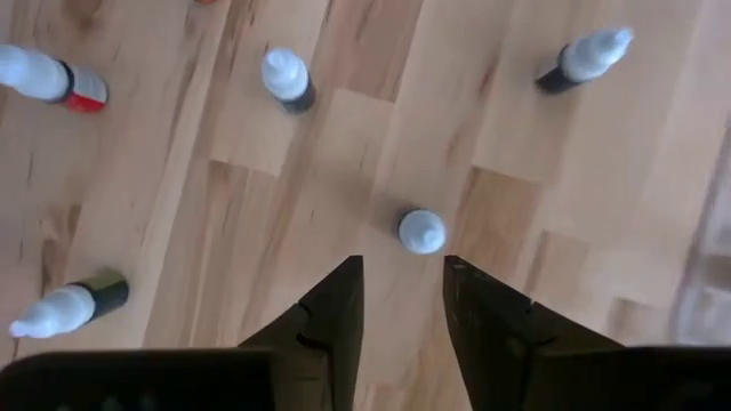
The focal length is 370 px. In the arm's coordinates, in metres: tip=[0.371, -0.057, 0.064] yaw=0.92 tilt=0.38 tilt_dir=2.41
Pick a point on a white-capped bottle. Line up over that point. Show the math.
White-capped bottle: pixel (422, 232)
Where the gripper would land: (388, 246)
Error right in the image ≈ 0.011 m
Error up in the image ≈ 0.009 m
Image right, in the arm's axes = (cos(yaw), sin(yaw)) = (cos(0.92), sin(0.92)) = (0.606, 0.796)
Image up, in the arm's axes = (-sin(yaw), cos(yaw)) = (-0.796, 0.606)
Move = error right · image right + error up · image up = 0.011 · (0.606, 0.796) + 0.009 · (-0.796, 0.606) = (0.000, 0.014) m
Goal = tip + move = (0.371, -0.057) + (0.000, 0.014) = (0.371, -0.043) m
Length of the move = √(0.000² + 0.014²) = 0.014 m
Lined up to begin with (within 0.02 m)? 0.014 < 0.02, so yes
